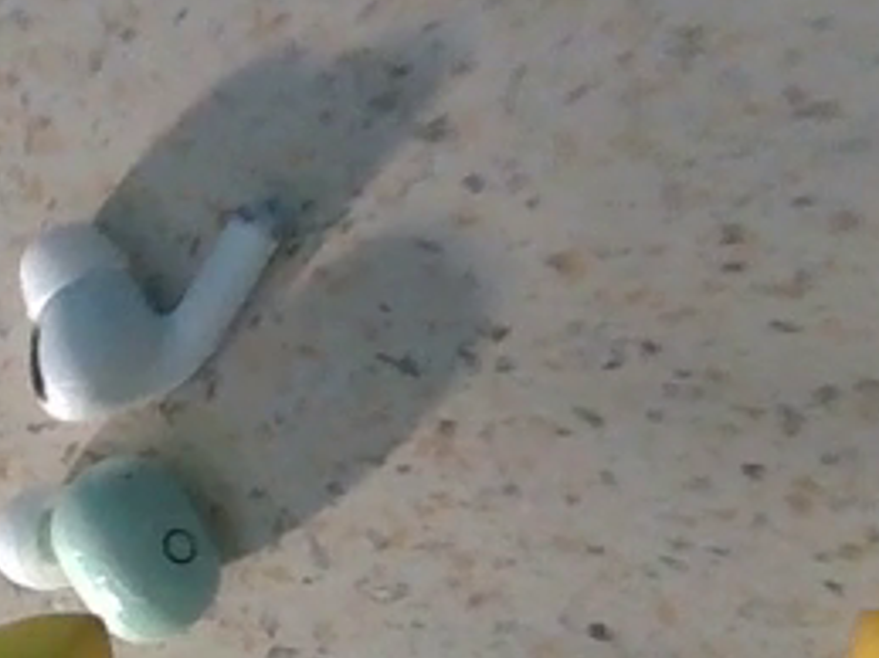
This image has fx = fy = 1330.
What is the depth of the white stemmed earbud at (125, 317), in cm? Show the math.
True size ≈ 2.3 cm
Edges: (35, 326), (241, 307)
Apparent size = √((241 - 35)² + (326 - 307)²) = 207 px
Distance = focal length · true size / apparent size = 1330 · 2.3 / 207 = 14.8 cm
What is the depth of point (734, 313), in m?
0.148
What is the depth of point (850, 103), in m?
0.146
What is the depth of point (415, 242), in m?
0.154
